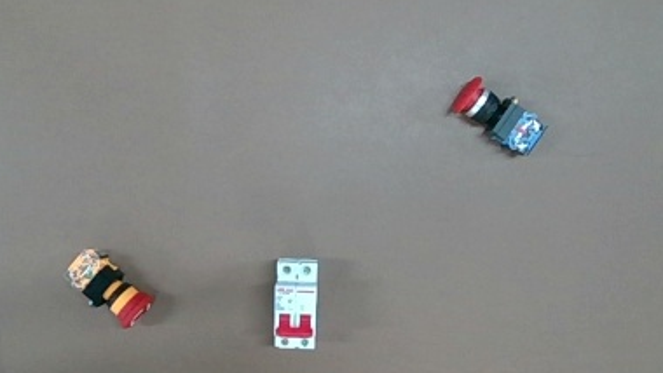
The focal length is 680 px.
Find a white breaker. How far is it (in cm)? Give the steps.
Location: (297, 276)
Endpoints: (295, 258), (295, 347)
Size in the image = 347 - 258 = 89 px
Physical size: about 7.7 cm
Distance = focal length * physical size / size in the image = 680 * 7.7 / 89 = 58.8 cm
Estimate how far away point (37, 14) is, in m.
0.621
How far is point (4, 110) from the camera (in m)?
0.627
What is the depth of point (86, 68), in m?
0.624
